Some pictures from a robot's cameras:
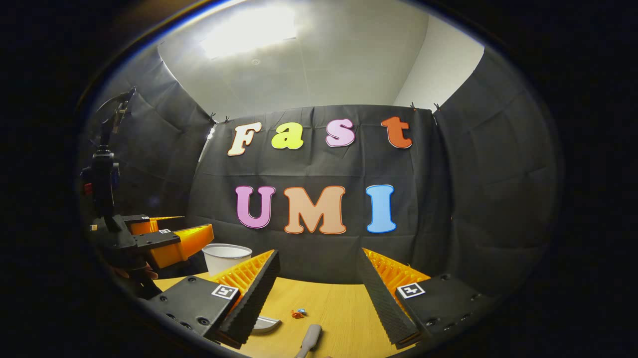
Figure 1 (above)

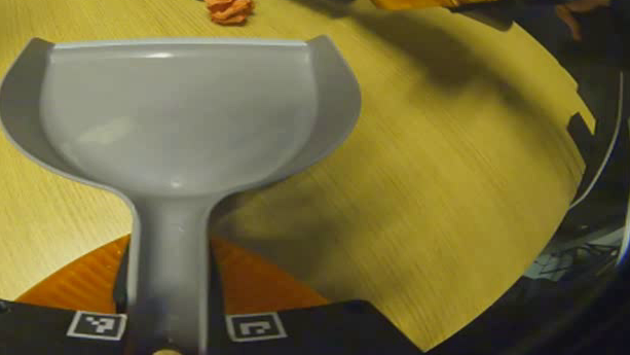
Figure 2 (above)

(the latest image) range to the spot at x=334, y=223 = 0.179 m
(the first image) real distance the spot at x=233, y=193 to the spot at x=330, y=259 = 0.632 m
